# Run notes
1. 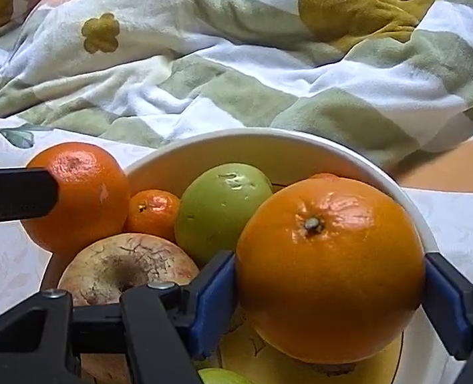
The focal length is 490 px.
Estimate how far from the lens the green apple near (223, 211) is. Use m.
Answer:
0.216
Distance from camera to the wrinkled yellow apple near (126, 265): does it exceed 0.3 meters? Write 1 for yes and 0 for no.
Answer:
0
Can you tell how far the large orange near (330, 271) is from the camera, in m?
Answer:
0.111
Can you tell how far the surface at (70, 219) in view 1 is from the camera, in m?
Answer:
0.216
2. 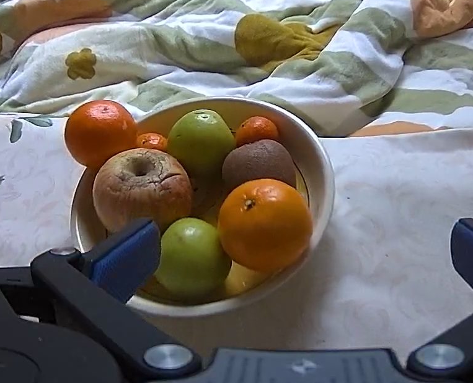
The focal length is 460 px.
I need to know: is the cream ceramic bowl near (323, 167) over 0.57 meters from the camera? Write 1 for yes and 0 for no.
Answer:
0
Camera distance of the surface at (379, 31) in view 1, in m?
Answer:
0.526
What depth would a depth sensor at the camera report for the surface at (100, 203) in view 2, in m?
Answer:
0.302
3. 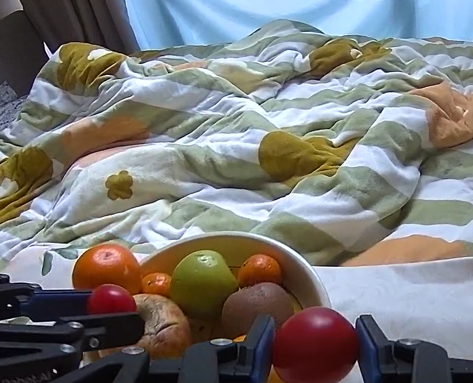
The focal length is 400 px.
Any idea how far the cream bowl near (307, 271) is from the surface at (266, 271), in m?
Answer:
0.031
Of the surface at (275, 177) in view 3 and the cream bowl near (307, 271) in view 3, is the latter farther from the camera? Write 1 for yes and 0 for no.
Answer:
0
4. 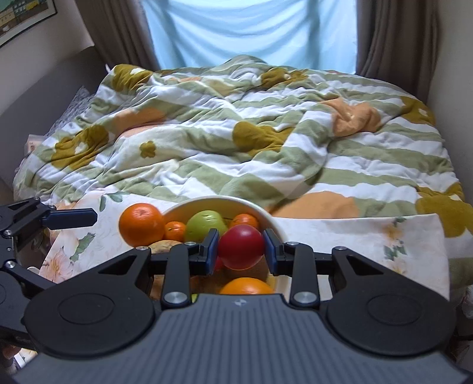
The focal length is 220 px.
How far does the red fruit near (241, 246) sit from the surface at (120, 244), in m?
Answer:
0.252
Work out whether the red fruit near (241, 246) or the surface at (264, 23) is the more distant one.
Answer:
surface at (264, 23)
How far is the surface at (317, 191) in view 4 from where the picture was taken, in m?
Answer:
0.494
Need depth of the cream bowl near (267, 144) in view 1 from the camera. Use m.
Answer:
0.255
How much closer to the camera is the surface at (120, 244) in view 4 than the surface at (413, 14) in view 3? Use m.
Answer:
0.897
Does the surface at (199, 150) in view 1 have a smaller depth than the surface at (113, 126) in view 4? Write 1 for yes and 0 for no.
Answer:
1
